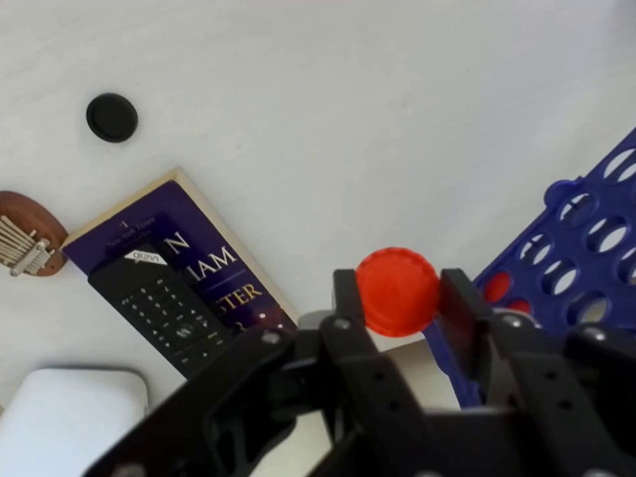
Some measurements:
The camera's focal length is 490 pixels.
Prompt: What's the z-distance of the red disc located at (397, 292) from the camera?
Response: 6.3 inches

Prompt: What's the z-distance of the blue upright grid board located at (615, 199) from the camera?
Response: 10.8 inches

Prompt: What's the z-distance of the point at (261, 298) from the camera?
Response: 13.8 inches

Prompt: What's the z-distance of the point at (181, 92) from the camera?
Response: 12.6 inches

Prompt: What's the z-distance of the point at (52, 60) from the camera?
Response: 12.0 inches

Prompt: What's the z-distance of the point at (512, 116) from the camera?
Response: 13.4 inches

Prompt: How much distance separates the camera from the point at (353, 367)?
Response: 3.9 inches

